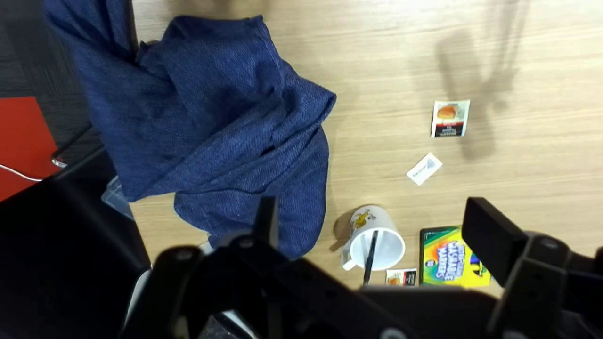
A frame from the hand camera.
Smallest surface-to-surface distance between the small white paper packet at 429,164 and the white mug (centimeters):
7
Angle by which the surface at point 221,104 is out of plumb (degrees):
84
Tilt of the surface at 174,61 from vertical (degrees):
70
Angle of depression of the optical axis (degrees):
61
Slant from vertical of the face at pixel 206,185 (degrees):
63
